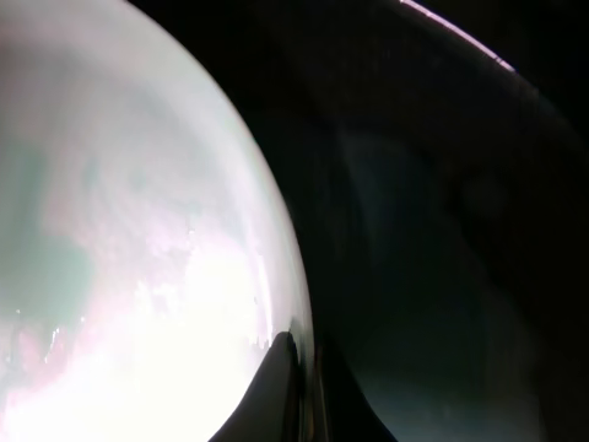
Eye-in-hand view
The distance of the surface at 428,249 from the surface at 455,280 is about 0.010 metres.
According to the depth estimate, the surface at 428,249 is 0.097 metres from the camera.
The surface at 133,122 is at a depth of 0.108 metres.
